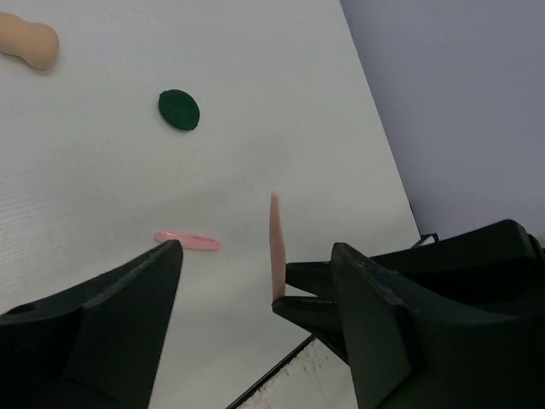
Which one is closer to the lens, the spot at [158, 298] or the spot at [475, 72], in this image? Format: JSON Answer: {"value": "spot at [158, 298]"}
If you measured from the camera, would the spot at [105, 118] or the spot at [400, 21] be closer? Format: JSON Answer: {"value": "spot at [105, 118]"}
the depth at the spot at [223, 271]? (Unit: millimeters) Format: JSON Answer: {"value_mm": 394}
